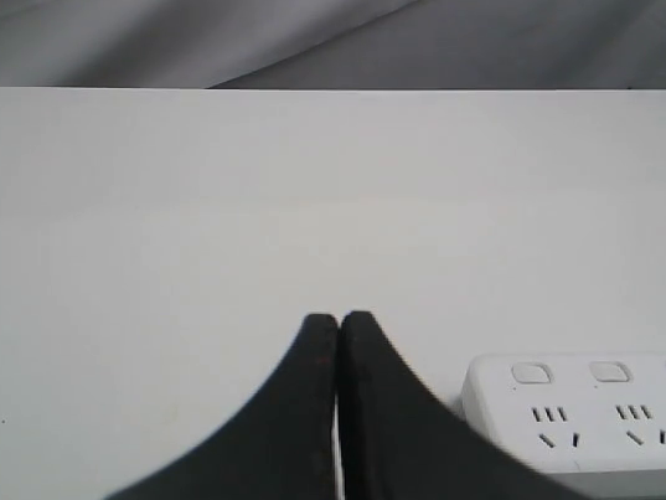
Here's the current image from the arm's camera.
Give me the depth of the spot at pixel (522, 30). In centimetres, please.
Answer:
89.2 cm
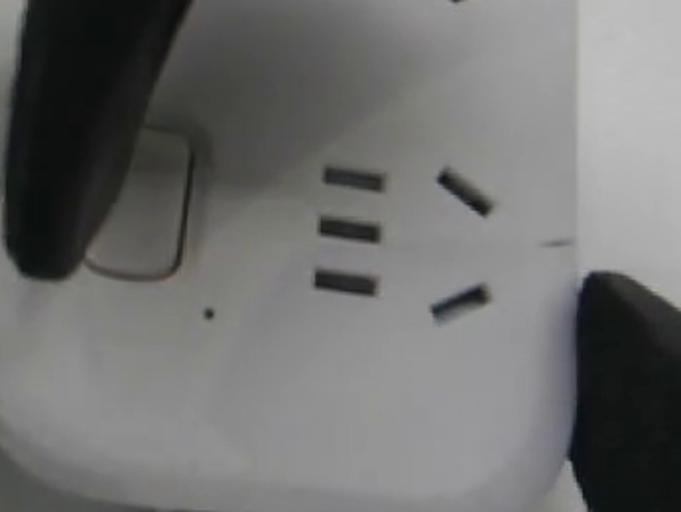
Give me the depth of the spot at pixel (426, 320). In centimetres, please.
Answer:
11.7 cm
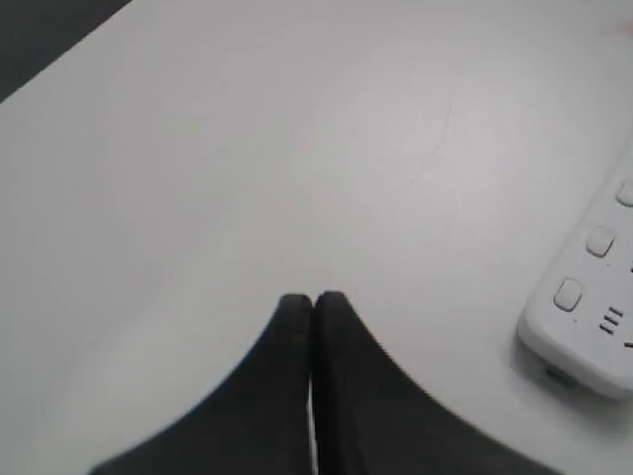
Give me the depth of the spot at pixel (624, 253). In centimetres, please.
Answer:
35.5 cm
